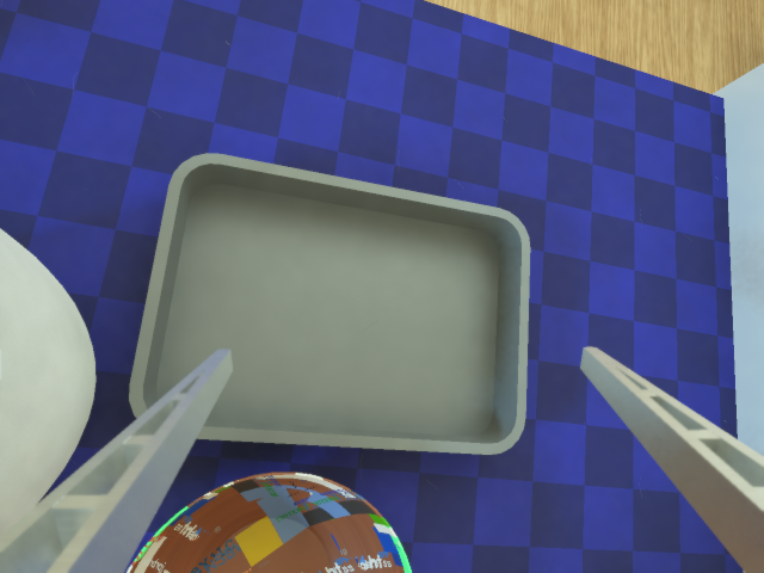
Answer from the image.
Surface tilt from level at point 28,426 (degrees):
89
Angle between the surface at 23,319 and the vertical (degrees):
0
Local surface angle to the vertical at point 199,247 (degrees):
90
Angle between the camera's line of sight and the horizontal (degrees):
72
